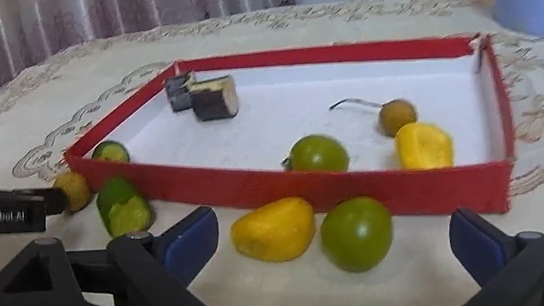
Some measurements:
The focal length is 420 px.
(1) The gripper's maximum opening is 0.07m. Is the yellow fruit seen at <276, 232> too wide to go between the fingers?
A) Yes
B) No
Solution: B) No
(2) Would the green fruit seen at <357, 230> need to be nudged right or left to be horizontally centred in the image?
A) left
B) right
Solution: A) left
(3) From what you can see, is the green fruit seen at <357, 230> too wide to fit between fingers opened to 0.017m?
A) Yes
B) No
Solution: A) Yes
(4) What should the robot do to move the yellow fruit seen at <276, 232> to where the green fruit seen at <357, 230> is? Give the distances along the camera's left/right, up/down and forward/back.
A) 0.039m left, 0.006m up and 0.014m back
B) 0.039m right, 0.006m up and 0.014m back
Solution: B) 0.039m right, 0.006m up and 0.014m back
